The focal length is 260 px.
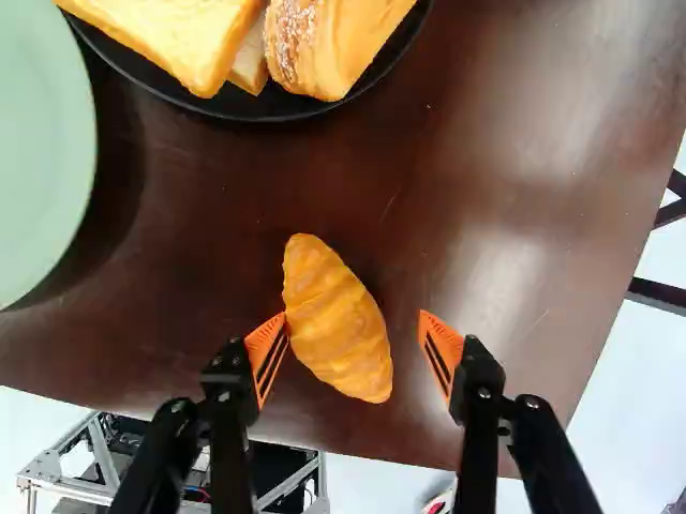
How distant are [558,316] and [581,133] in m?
0.16

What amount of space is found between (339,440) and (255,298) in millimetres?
146

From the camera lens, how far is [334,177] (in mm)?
192

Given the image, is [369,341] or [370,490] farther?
[370,490]

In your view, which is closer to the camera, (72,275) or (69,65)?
(69,65)

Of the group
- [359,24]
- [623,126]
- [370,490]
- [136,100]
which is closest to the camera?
[359,24]

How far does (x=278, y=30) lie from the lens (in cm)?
12.9

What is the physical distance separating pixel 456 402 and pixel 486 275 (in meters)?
0.13

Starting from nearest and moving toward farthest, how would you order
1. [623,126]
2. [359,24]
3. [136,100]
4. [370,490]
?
[359,24] < [136,100] < [623,126] < [370,490]

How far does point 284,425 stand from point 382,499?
130.3 centimetres

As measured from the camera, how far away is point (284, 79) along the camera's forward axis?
144 millimetres

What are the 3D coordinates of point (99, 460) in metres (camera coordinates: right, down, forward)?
(-0.473, 0.360, 0.457)

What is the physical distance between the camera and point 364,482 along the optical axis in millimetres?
1105

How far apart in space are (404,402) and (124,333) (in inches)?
9.05

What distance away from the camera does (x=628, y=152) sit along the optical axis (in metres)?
0.22

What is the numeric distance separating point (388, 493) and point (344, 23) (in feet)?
5.00

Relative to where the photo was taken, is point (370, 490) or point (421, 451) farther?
point (370, 490)

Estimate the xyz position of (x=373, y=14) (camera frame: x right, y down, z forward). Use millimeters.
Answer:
(11, -135, 133)

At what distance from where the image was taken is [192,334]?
0.635 feet

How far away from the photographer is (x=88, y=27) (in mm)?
141

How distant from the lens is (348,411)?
222 millimetres

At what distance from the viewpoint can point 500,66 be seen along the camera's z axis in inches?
7.75

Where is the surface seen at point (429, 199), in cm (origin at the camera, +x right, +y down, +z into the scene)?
(6.1, -5.5, 20.5)
